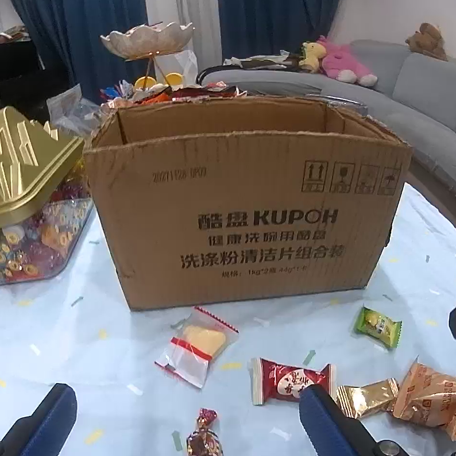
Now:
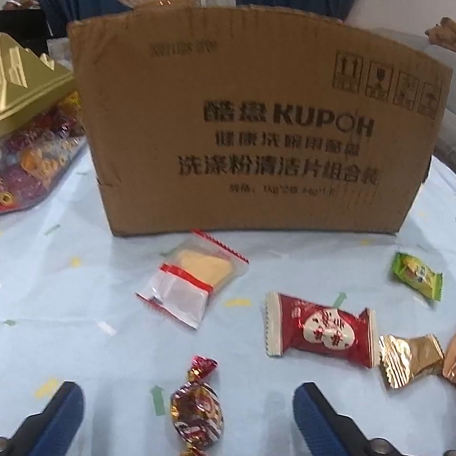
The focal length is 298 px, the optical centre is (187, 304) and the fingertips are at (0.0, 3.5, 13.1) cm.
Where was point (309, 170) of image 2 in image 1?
[284, 255]
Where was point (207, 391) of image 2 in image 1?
[211, 435]
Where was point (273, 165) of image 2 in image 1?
[255, 256]
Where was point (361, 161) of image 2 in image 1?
[328, 241]
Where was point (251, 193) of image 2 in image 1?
[239, 277]
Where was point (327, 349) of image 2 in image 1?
[296, 399]
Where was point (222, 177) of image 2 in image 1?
[215, 267]
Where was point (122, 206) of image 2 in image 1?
[137, 290]
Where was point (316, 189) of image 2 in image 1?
[290, 267]
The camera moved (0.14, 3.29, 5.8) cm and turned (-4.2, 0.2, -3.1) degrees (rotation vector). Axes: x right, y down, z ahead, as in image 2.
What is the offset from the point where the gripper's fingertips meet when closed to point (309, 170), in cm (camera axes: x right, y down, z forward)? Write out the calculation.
Same point in image 1: (284, 255)
Lens distortion: too large to triangulate
Estimated depth ≈ 16.0 cm
Right of the camera ≈ 7.5 cm
Down from the camera ≈ -8.3 cm
Offset = (right, down, depth) - fingertips = (7.5, -8.3, 16.0) - (0.0, 3.5, 13.1) = (7.5, -11.8, 2.9) cm
If I closed now, would that point be between the fingertips? no
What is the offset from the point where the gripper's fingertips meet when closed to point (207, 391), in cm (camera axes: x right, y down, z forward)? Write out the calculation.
Same point in image 1: (211, 435)
Lens distortion: too large to triangulate
Estimated depth ≈ 12.3 cm
Right of the camera = (x - centre x) · depth / focal length = (207 - 187) · 12.3 / 298 = 0.8 cm
Down from the camera = (y - centre y) · depth / focal length = (391 - 304) · 12.3 / 298 = 3.6 cm
Offset = (right, down, depth) - fingertips = (0.8, 3.6, 12.3) - (0.0, 3.5, 13.1) = (0.8, 0.1, -0.8) cm
If I closed now, would that point be between the fingertips? yes
